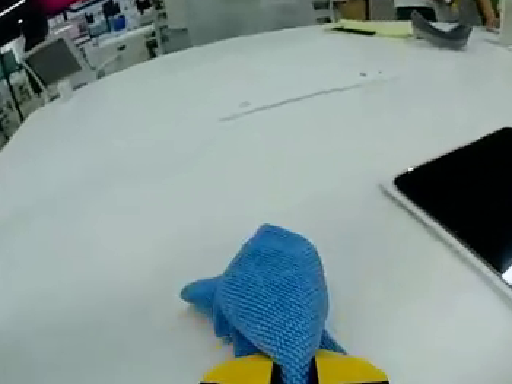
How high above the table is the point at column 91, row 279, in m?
0.000m

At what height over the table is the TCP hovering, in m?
0.028m

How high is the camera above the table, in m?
0.148m

